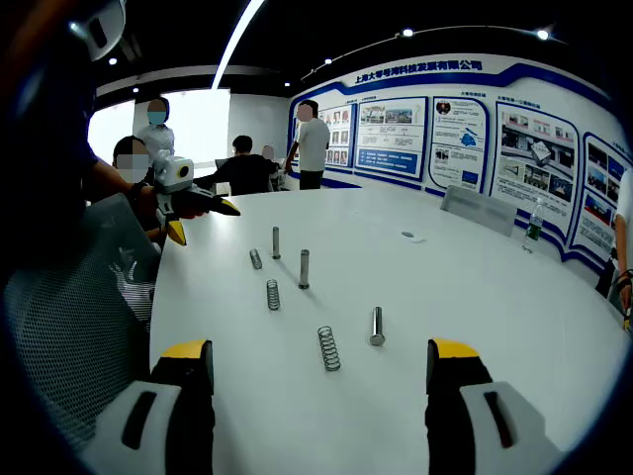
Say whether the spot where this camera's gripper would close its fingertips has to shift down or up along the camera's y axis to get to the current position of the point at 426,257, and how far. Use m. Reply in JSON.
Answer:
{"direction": "up", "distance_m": 0.033}

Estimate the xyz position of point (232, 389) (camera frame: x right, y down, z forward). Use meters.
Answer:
(-0.079, 0.130, 0.143)

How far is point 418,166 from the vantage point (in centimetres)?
207.7

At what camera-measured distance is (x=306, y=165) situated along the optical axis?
2284 mm

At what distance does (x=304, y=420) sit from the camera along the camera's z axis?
12.5cm

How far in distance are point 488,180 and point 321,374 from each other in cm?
213.8

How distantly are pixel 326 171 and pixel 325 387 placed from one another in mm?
3685

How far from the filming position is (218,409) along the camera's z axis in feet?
0.394

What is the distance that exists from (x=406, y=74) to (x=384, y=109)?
0.598m

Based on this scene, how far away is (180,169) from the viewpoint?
0.938ft

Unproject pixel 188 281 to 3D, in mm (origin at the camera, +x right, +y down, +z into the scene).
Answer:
(-210, 59, 282)

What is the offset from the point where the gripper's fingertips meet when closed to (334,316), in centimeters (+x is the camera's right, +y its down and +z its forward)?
(1.4, 2.8, 12.5)

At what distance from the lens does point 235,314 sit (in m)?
0.236

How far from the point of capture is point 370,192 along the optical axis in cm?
116.1

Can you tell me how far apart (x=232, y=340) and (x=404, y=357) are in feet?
0.611

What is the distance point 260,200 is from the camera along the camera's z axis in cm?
80.4

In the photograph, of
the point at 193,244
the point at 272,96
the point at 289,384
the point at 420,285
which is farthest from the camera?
the point at 272,96

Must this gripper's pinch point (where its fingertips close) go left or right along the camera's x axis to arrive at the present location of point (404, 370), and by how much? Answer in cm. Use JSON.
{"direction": "right", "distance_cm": 8.1}

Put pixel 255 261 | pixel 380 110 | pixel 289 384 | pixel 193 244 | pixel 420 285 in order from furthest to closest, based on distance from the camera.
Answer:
pixel 380 110, pixel 193 244, pixel 255 261, pixel 420 285, pixel 289 384

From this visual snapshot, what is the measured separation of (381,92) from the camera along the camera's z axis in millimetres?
2163

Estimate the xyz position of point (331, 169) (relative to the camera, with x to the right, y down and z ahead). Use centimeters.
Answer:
(19.4, -128.4, 342.7)

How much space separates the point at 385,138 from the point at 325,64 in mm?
2097

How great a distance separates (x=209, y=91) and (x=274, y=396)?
4977 mm

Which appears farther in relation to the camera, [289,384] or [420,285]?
[420,285]

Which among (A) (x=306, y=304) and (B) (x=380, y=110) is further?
(B) (x=380, y=110)

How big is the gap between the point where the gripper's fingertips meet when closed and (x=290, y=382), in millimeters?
79

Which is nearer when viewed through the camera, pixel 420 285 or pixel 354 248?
pixel 420 285
